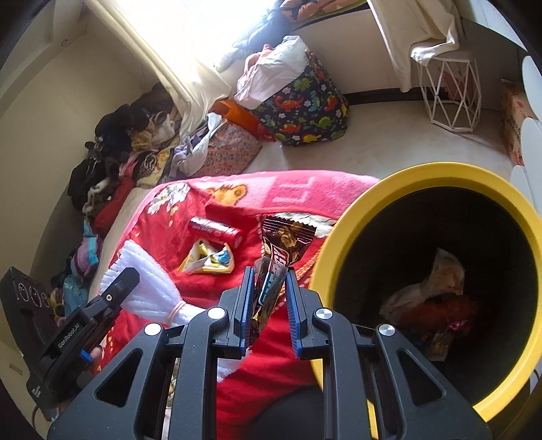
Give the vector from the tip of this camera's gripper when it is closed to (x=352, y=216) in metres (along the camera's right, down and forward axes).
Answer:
(0.082, -0.042, 0.070)

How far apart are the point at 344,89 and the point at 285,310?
1.391m

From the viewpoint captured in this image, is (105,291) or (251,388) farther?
(251,388)

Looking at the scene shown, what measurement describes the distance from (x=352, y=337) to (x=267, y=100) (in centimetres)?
108.5

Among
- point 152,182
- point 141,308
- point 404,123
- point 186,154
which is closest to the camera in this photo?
point 141,308

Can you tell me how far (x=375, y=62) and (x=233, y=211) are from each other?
123.9cm

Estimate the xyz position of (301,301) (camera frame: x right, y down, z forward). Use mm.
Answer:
(14, 35, 86)

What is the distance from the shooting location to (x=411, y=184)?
18.2 cm

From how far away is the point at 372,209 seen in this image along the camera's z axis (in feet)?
0.643

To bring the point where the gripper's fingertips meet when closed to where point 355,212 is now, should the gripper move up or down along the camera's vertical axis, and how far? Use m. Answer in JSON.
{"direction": "up", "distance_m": 0.046}

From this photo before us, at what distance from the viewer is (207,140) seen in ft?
4.057

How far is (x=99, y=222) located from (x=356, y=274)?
162.4 cm

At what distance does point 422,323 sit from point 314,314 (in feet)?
0.996

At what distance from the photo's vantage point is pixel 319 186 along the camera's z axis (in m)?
0.290

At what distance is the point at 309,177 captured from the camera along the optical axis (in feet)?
1.024

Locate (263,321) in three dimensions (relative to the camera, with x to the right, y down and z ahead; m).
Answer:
(-0.003, 0.053, 0.103)

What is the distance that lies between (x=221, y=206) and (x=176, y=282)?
14.8 cm

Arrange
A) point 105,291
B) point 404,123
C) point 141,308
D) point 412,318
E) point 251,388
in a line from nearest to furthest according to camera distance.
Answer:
point 105,291 → point 141,308 → point 251,388 → point 412,318 → point 404,123

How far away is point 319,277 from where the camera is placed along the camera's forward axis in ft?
0.598

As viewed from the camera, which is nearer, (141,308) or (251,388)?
(141,308)

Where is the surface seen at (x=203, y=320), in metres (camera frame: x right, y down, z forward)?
(-0.026, 0.038, 0.072)

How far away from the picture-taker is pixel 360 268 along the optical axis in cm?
20.9

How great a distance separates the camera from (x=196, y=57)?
1136 mm

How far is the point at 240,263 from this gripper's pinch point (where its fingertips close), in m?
0.158

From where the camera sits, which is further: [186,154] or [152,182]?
[152,182]

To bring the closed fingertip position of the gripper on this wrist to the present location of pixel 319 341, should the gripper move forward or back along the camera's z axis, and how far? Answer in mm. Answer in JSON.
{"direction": "back", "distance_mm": 63}

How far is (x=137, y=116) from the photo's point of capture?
1.233 meters
